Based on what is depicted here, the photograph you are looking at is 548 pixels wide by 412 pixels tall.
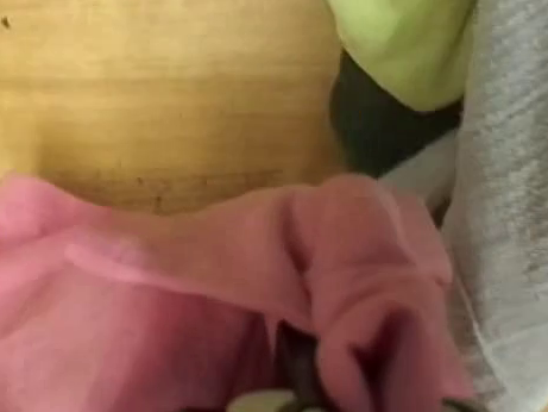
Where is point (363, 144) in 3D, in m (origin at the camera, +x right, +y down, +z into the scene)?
(0.036, -0.025, 0.371)

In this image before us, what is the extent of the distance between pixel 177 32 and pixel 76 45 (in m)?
0.046

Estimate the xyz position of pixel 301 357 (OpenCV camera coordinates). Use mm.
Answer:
(4, 26, 148)

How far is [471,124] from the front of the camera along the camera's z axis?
28.8cm

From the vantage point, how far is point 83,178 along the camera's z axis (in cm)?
40.3

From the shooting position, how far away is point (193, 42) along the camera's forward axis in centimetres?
37.7

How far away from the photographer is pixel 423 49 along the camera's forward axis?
0.327m

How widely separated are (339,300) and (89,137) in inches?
10.63

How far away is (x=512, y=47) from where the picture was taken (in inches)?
11.05

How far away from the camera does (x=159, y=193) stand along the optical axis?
401 millimetres

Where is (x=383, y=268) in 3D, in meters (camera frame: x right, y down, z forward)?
(0.018, 0.011, 0.152)

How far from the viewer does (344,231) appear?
0.162 m

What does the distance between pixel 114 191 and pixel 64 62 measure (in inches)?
2.47

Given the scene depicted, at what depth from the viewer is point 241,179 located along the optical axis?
0.395 meters

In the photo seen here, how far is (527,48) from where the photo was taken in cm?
27.9
